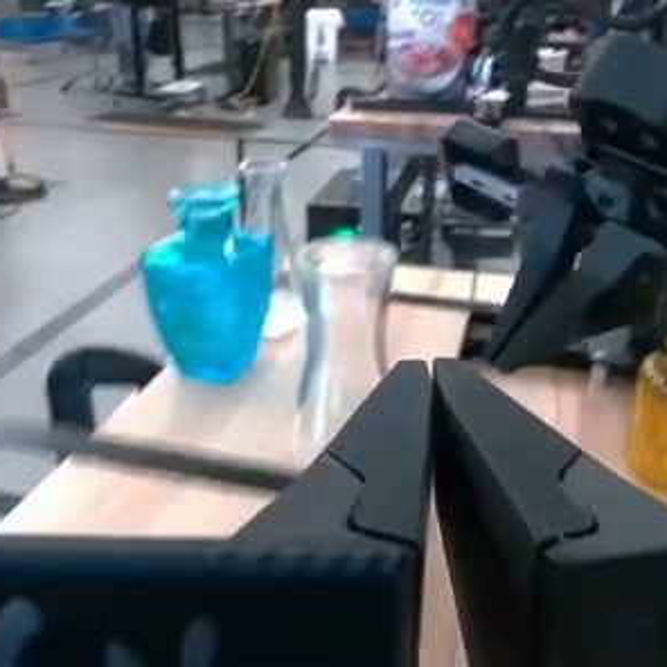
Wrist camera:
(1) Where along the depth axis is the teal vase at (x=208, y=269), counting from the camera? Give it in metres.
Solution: 0.456 metres
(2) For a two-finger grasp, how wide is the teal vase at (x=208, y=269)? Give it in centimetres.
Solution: 8.2 centimetres
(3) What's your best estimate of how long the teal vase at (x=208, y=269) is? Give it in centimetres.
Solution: 13.2 centimetres
